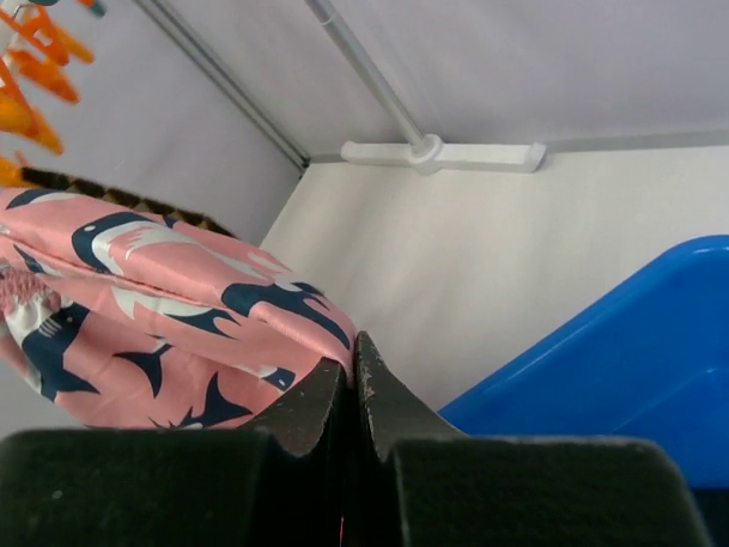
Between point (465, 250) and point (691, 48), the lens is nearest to point (691, 48).
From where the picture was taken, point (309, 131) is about 34.7 inches away.
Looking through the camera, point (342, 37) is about 22.0 inches away.
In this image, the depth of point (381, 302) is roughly 24.2 inches.
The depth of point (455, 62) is 22.7 inches.
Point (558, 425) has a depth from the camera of 14.6 inches.
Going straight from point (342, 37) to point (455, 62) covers 5.5 inches.
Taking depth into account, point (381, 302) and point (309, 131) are 16.7 inches apart.
